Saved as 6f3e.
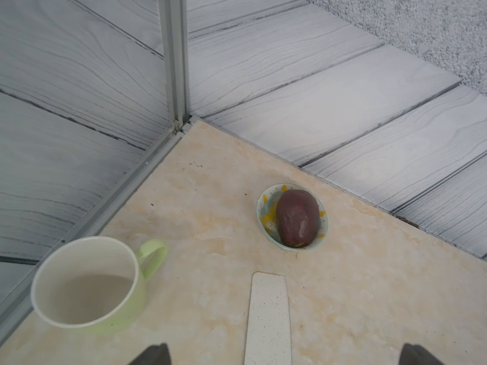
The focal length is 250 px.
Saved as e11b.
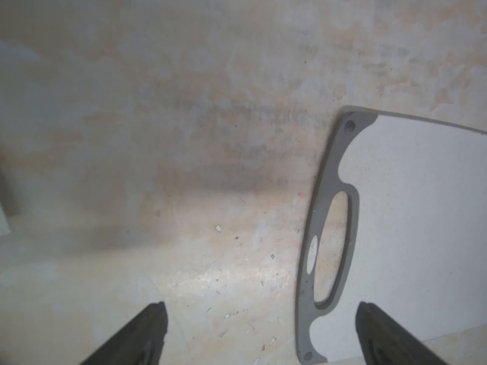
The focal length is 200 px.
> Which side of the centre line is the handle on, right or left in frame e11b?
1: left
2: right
2
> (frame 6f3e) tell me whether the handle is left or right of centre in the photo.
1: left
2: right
1
